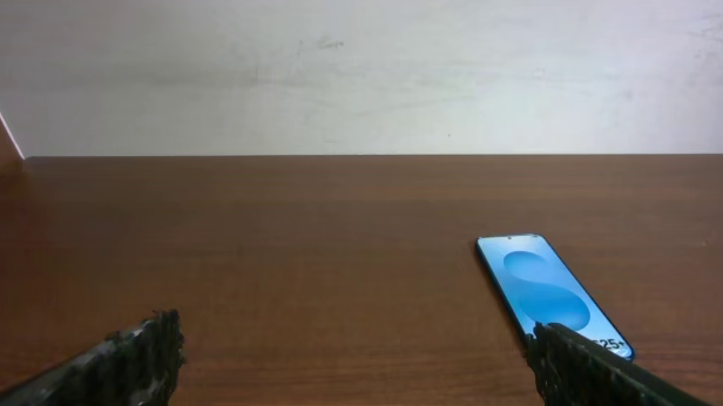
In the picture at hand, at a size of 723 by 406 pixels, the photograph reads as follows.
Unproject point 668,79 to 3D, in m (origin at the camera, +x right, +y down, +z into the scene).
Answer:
(0.458, -0.184, 0.561)

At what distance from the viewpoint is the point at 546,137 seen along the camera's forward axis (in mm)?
611

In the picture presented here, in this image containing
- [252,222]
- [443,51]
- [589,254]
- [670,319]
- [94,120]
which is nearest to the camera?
[670,319]

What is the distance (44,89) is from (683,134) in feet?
3.315

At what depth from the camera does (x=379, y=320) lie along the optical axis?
32.2 centimetres

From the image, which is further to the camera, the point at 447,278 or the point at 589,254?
the point at 589,254

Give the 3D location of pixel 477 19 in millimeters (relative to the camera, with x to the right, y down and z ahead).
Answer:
(160, -255, 526)

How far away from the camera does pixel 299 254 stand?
40.5 centimetres

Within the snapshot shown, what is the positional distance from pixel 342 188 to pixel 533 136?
1.065 feet

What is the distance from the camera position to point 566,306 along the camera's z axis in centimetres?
32.2

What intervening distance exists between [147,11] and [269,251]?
1.297 ft

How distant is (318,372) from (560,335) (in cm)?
22.9

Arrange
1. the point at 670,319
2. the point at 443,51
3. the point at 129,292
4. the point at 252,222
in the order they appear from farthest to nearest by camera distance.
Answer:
the point at 443,51
the point at 252,222
the point at 129,292
the point at 670,319

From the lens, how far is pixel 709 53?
0.542 metres

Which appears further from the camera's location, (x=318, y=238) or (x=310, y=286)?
(x=318, y=238)

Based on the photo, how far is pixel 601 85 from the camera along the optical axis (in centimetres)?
56.8

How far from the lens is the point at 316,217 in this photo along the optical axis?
46.7 centimetres

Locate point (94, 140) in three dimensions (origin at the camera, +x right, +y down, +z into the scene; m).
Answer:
(-0.441, -0.104, 0.627)

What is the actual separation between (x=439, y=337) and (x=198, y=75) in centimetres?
50.5

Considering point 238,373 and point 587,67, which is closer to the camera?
point 238,373

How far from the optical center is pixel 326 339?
306 millimetres

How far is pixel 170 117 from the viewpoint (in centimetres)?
60.6

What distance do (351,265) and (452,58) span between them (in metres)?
0.350
